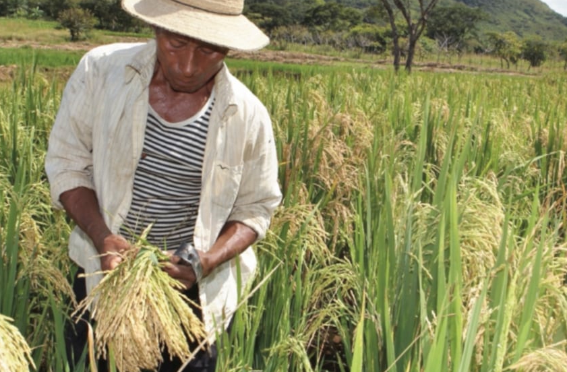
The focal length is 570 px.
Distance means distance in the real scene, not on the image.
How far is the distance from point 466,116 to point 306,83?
1680 mm

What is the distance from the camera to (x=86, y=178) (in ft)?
5.44

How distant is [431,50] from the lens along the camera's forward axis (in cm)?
6419

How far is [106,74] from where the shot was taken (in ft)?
5.33

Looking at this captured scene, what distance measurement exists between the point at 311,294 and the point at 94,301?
2.16 ft

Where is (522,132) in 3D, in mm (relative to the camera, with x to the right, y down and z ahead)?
(1488, -333, 3416)

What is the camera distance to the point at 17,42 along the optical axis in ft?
106

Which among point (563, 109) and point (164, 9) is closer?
point (164, 9)

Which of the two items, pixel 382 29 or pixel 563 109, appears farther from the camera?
pixel 382 29

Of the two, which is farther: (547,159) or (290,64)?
(290,64)

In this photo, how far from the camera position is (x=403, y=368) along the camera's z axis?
1.29 m

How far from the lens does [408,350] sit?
1295 millimetres

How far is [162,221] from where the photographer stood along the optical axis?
1722 millimetres

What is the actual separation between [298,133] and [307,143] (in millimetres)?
67

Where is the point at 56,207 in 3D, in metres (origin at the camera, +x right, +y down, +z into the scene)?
(-0.65, 0.06, 1.67)

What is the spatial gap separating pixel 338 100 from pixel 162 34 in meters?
2.96

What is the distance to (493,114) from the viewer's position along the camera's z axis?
131 inches

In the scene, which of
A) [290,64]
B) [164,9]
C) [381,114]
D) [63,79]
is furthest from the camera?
[290,64]

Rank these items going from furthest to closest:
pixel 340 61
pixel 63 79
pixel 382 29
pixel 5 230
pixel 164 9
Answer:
pixel 382 29, pixel 340 61, pixel 63 79, pixel 5 230, pixel 164 9

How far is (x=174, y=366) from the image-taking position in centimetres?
167

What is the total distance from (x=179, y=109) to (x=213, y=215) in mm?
331

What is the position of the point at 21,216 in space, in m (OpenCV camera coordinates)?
(-0.80, 0.09, 1.80)

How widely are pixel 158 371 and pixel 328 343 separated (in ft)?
2.48
